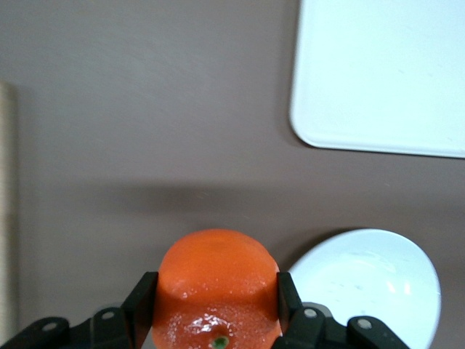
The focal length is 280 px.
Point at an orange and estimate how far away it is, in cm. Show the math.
Pixel: (216, 292)
Opposite edges: (157, 289), (277, 289)
Size in pixels = 277 − 157 = 120 px
True size ≈ 6.1 cm
Distance = focal length × true size / size in pixels = 280 × 6.1 / 120 = 14.2 cm
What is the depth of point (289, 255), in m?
0.32
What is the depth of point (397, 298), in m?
0.36
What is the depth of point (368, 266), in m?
0.34
